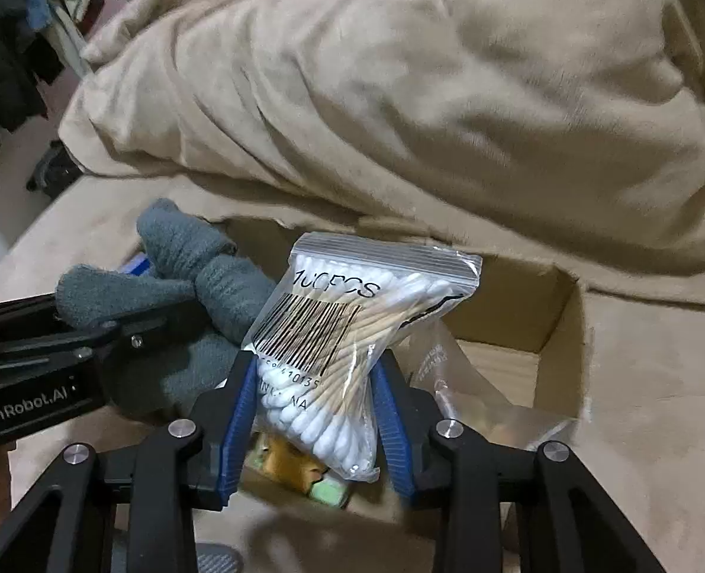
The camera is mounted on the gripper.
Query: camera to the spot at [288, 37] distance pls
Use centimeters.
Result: 23.5 cm
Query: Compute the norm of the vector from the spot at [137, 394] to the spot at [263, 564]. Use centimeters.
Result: 10.6 cm
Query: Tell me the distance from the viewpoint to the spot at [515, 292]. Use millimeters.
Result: 163 mm
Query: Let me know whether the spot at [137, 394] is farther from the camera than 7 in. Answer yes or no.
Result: no
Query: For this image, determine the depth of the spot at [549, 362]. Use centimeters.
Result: 16.2 cm
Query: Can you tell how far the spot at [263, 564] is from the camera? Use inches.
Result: 5.5 in
